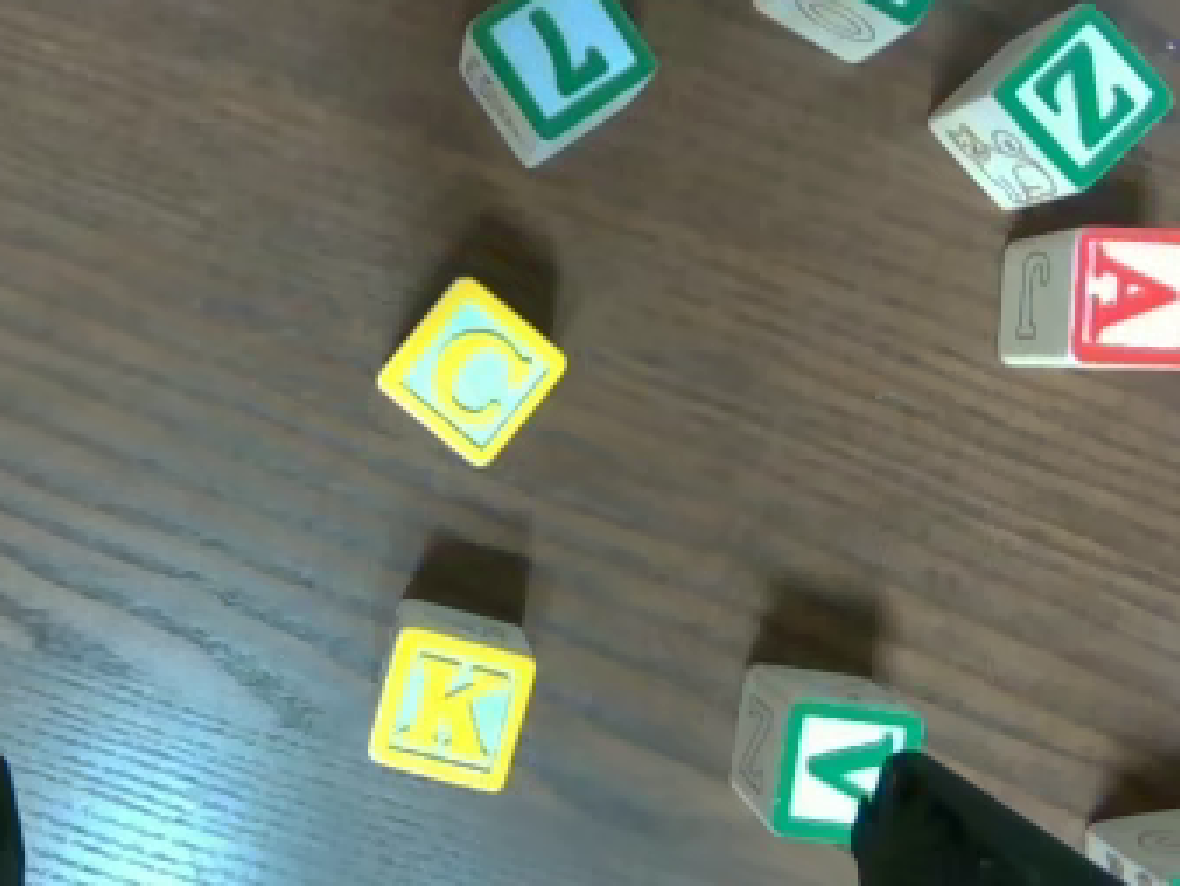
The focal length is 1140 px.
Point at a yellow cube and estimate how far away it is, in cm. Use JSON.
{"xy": [474, 369], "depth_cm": 23.9}
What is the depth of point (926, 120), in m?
0.271
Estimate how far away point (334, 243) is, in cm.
26.7
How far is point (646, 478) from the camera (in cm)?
27.2
